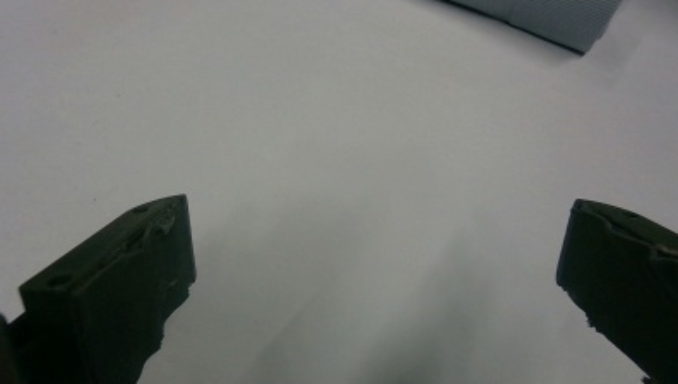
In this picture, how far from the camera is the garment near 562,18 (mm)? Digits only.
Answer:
232
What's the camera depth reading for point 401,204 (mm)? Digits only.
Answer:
160
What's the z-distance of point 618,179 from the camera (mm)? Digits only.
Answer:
177
